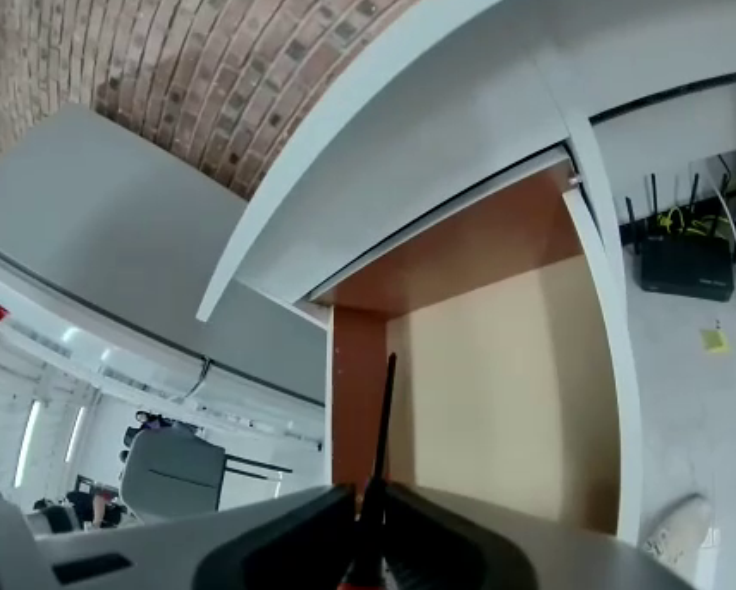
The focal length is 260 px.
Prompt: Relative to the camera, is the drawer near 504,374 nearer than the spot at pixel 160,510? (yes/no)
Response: yes

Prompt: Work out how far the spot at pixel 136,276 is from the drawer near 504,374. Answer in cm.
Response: 73.7 cm

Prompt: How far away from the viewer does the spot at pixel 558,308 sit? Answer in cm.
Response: 22.7 cm

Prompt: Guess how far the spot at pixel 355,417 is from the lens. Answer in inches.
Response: 11.9 in

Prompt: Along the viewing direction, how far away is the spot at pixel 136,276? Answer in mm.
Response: 496 mm

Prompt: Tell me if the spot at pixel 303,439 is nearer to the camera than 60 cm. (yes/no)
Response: no

